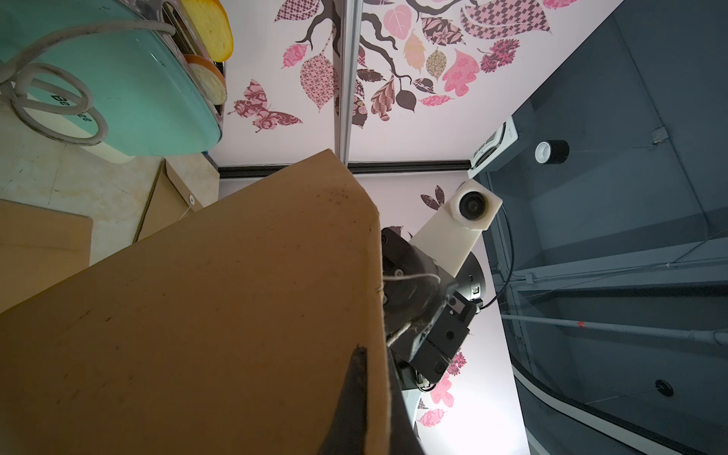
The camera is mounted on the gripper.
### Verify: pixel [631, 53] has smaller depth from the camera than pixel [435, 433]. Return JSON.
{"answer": false}

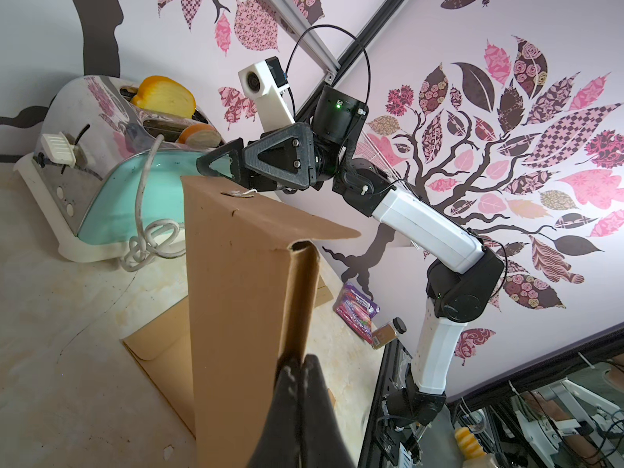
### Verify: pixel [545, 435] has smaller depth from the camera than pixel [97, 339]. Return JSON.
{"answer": false}

